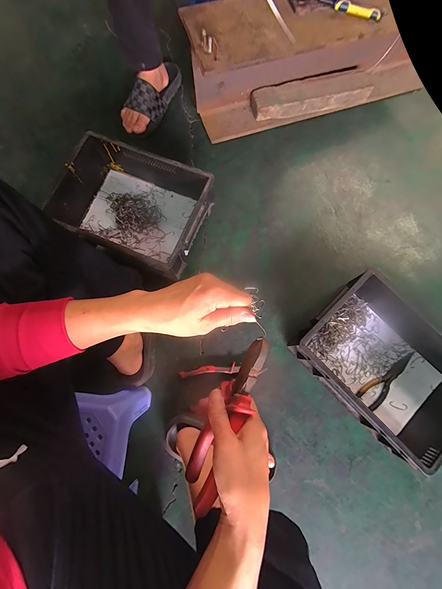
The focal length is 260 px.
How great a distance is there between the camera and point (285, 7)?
61.2 cm

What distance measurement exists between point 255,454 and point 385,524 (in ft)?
1.876

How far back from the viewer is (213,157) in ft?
2.496

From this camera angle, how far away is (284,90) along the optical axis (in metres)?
0.739

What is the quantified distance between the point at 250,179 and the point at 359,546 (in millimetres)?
910

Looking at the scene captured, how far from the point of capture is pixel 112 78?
74.9 cm

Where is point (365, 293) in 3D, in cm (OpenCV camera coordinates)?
(36.5, -0.2, 65.0)

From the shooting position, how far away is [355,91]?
0.746m

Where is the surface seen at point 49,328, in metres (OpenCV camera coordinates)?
(-0.170, 0.034, 0.255)

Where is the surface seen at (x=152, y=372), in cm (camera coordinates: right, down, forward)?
(-15.8, 17.9, 59.0)

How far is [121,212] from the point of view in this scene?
68.1 centimetres

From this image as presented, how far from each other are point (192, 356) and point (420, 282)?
0.626 m

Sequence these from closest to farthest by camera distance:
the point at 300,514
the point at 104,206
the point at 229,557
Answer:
the point at 229,557, the point at 300,514, the point at 104,206

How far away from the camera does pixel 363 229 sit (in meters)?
0.715

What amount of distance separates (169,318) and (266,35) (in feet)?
2.390

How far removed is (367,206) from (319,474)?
2.287ft

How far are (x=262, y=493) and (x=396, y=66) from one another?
1178 millimetres

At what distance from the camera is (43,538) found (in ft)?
0.907

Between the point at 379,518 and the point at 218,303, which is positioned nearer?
the point at 218,303

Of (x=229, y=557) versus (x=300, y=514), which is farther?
(x=300, y=514)

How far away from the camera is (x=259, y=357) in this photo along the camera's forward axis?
10.52 inches

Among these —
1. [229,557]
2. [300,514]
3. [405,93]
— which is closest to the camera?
[229,557]
